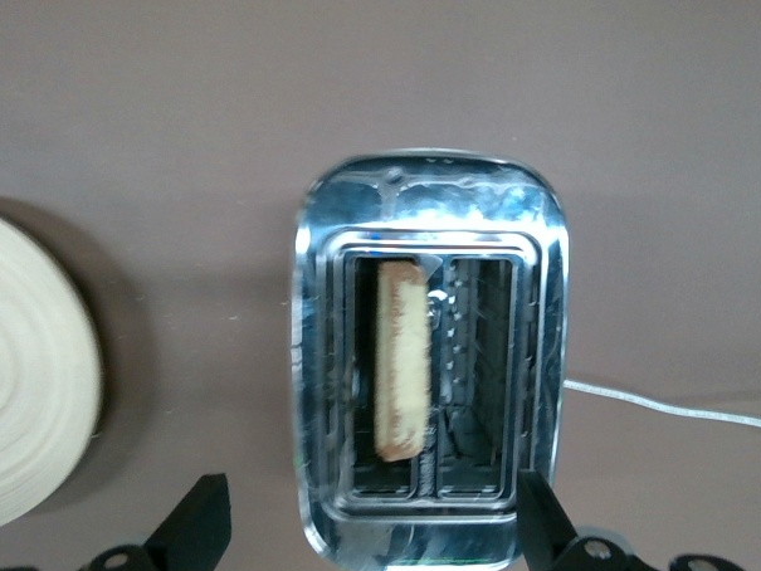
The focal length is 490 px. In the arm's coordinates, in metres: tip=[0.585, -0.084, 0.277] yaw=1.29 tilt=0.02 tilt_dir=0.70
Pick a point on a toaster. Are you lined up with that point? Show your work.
Toaster: pixel (428, 542)
Spot straight below the gripper: (379, 404)
Gap right in the picture: about 0.027 m
Gap up in the picture: about -0.096 m
Picture right, in the arm's axes = (cos(yaw), sin(yaw)) = (cos(1.29), sin(1.29)) = (0.277, 0.961)
Picture up, in the arm's axes = (-sin(yaw), cos(yaw)) = (-0.961, 0.277)
Move = gap right * picture right + gap up * picture up = 0.027 * (0.277, 0.961) + (-0.096) * (-0.961, 0.277) = (0.100, -0.001) m
New position = tip + move = (0.585, -0.084) + (0.100, -0.001) = (0.685, -0.085) m
Length of the move = sqrt(0.100^2 + (-0.001)^2) = 0.100 m
Lined up (within 0.02 m)? 0.100 >= 0.02, so no
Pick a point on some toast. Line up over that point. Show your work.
Toast: pixel (403, 376)
Spot straight below the gripper: (379, 404)
Gap right in the picture: about 0.012 m
Gap up in the picture: about 0.016 m
Picture right, in the arm's axes = (cos(yaw), sin(yaw)) = (cos(1.29), sin(1.29)) = (0.277, 0.961)
Picture up, in the arm's axes = (-sin(yaw), cos(yaw)) = (-0.961, 0.277)
Move = gap right * picture right + gap up * picture up = 0.012 * (0.277, 0.961) + 0.016 * (-0.961, 0.277) = (-0.012, 0.016) m
New position = tip + move = (0.585, -0.084) + (-0.012, 0.016) = (0.573, -0.068) m
Length of the move = sqrt((-0.012)^2 + 0.016^2) = 0.02000 m
Lined up already (within 0.02 m)? 0.02000 >= 0.02, so no
